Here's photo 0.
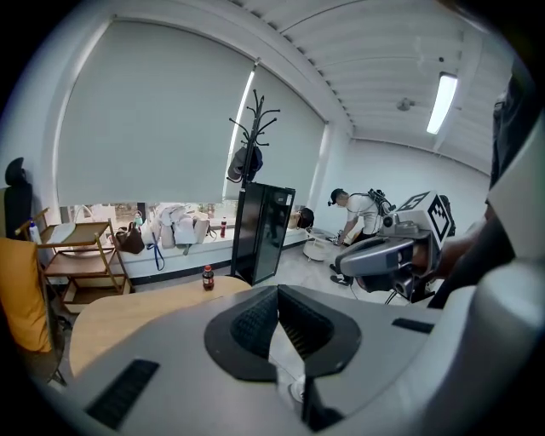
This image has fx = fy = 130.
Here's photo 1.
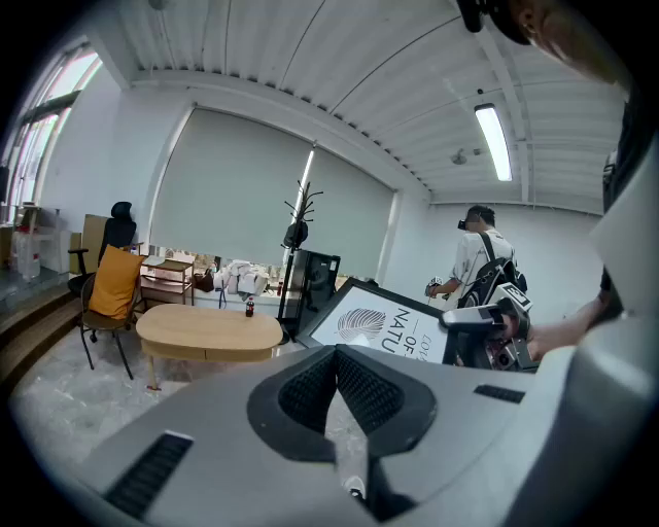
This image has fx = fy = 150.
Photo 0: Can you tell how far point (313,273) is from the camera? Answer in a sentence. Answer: Point (313,273) sits about 1.73 m away.
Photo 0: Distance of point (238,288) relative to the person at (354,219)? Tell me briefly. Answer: Somewhere around 1.48 m.
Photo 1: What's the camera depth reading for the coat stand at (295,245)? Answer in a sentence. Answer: I'd say 1.56 m.
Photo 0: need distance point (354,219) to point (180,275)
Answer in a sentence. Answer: It comes to 2.09 m.
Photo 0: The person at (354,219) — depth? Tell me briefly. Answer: Estimated at 1.45 m.
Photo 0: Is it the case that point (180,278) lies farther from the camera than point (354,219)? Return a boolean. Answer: False
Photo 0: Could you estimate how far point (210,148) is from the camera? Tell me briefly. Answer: 1.12 m or so.
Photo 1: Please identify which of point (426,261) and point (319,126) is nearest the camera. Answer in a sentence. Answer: The nearer one is point (319,126).
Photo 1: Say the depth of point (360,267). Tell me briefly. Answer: Roughly 2.66 m.
